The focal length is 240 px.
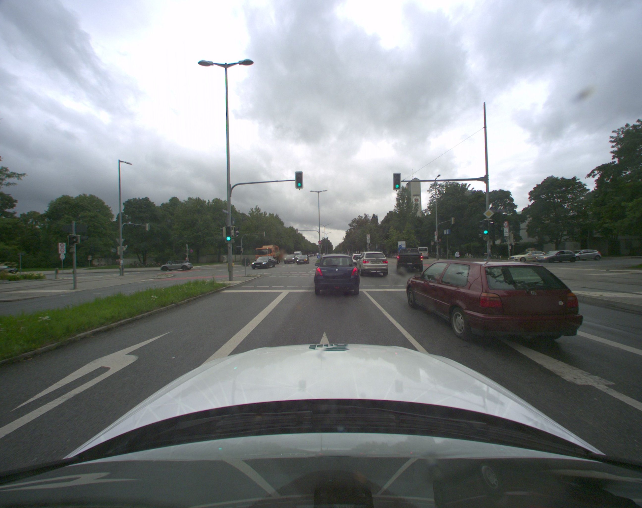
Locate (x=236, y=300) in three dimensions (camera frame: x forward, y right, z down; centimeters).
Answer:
(810, -300, 158)

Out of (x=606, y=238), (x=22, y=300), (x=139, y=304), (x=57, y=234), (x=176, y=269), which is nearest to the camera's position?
(x=139, y=304)

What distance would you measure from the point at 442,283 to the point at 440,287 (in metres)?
0.09

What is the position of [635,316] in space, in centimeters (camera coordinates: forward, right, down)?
(553, 714, 145)

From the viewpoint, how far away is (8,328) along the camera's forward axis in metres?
4.00

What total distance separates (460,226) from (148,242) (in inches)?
2410

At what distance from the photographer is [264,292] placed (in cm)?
952

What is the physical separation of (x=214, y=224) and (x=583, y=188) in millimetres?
65507

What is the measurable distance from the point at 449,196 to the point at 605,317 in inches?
1925

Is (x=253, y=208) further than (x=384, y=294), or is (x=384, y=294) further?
(x=253, y=208)

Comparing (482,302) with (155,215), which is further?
(155,215)

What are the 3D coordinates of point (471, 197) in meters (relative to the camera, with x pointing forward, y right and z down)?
(46.54, 28.29, -10.54)

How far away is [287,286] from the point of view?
36.3ft

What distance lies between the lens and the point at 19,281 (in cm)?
1804

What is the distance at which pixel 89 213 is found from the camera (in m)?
53.9

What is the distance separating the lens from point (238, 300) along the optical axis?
8.08 meters

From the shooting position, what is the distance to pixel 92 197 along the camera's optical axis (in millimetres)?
59975

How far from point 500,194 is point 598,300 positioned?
42.4 m

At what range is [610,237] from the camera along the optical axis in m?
38.7

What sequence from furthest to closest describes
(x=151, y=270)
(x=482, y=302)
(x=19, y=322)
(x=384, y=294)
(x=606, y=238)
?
(x=606, y=238) > (x=151, y=270) > (x=384, y=294) > (x=19, y=322) > (x=482, y=302)

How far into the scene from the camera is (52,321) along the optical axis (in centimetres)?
434

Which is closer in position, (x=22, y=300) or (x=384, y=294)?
(x=384, y=294)

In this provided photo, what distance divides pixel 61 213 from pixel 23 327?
2822 inches
